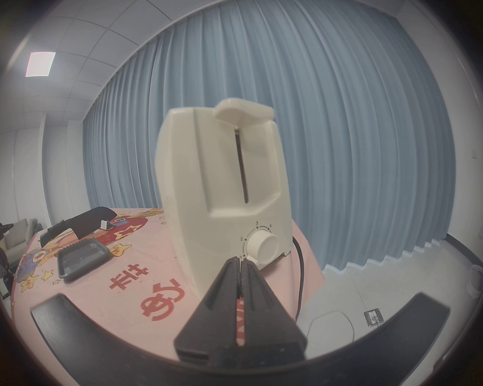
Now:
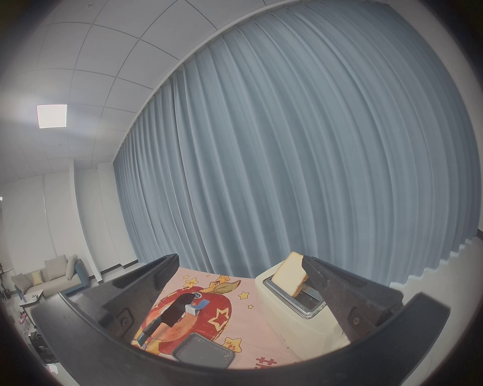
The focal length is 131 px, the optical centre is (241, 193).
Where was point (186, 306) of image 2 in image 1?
[102, 221]
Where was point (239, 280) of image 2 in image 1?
hidden
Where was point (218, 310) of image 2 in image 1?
[130, 226]
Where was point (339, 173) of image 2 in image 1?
[297, 132]
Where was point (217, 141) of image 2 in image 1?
[185, 94]
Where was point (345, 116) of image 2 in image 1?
[310, 82]
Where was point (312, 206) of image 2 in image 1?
hidden
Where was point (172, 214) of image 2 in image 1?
[131, 171]
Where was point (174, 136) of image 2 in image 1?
[146, 90]
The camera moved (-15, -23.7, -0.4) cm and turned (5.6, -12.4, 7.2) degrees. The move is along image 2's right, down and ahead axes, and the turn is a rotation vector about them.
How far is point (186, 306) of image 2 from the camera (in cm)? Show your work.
Match in image 1: (102, 221)
Lens distortion: too large to triangulate
Depth: about 35.4 cm
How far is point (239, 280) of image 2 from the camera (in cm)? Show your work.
Match in image 1: hidden, so can't triangulate
Depth: about 49.9 cm
